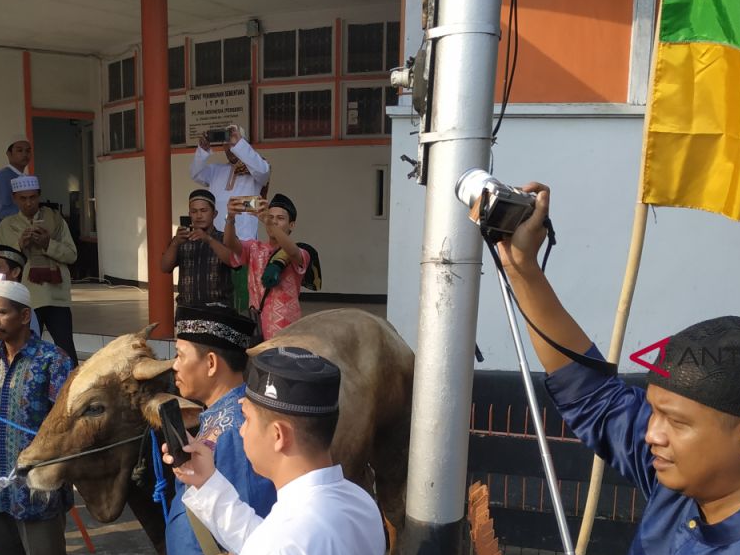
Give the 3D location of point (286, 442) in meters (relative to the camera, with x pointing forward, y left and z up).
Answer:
(1.88, 0.21, -0.41)

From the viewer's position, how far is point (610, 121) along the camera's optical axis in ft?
19.4

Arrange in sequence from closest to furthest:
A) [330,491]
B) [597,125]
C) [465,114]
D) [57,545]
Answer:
[330,491]
[465,114]
[57,545]
[597,125]

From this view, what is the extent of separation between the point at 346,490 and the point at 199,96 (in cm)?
1111

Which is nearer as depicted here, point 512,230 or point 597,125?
point 512,230

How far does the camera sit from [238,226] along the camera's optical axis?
6629mm

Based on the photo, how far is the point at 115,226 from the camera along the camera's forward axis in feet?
45.7

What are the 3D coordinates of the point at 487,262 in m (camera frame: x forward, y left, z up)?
(4.97, -0.74, 0.09)

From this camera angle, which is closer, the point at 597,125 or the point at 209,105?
the point at 597,125

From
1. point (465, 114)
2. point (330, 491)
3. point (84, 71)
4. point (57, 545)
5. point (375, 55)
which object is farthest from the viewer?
point (84, 71)

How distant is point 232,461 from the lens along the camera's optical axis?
8.01 ft

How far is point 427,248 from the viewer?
2.48 metres

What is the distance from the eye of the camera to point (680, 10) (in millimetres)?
3526

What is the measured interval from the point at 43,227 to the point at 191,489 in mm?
4662

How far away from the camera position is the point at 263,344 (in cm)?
324

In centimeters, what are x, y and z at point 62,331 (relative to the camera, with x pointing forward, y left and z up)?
(632, 259, -45)

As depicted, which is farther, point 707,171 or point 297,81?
point 297,81

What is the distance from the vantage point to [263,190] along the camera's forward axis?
737cm

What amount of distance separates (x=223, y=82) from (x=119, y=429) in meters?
9.47

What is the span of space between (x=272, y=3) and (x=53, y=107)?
207 inches

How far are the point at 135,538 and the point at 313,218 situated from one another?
7.07 meters

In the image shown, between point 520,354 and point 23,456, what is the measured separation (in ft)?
7.59

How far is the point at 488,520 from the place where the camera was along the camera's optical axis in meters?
3.44
